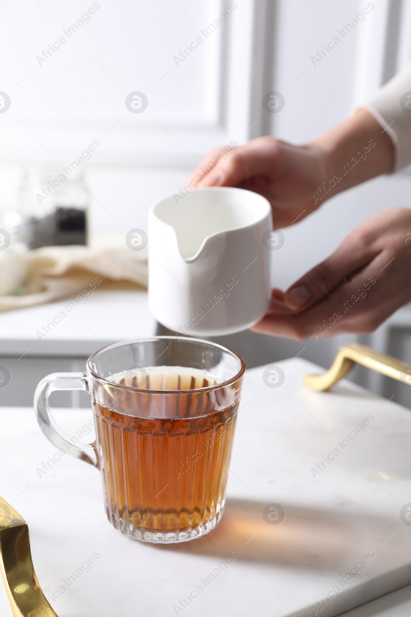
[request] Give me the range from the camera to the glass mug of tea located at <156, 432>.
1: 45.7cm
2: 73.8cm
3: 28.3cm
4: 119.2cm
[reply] 1: 45.7cm
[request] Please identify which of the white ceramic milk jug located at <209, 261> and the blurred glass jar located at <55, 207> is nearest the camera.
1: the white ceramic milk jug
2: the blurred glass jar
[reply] 1: the white ceramic milk jug
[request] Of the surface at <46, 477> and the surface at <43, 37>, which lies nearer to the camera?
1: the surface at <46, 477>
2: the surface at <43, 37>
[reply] 1: the surface at <46, 477>
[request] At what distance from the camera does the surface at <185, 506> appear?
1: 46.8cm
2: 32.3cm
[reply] 1: 46.8cm
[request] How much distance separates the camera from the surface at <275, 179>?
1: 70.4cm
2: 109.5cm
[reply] 1: 70.4cm
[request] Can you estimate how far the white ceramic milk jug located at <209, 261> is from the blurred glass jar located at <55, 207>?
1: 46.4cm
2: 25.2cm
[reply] 1: 46.4cm
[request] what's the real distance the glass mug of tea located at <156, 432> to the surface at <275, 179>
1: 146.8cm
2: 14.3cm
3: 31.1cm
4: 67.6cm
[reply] 3: 31.1cm
